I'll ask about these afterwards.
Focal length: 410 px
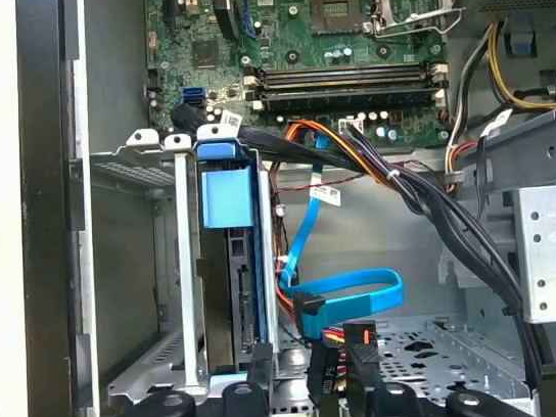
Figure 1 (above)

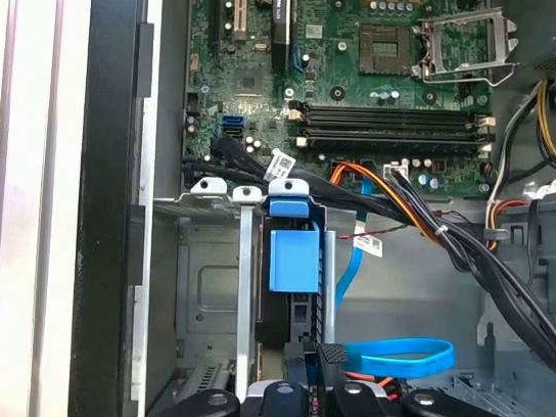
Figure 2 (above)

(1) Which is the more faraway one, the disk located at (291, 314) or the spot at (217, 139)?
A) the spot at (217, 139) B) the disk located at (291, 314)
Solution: A)
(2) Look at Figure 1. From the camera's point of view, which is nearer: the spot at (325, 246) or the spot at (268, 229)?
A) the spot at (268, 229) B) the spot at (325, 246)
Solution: A)
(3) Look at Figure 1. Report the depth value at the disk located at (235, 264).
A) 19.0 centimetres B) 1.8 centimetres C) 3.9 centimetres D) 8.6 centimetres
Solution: A)
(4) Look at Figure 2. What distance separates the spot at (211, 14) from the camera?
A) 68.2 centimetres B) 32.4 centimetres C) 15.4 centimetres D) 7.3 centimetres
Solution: B)
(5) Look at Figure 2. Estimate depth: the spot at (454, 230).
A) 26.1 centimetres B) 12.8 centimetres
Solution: A)
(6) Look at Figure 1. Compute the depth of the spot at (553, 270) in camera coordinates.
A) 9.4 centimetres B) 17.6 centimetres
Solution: B)
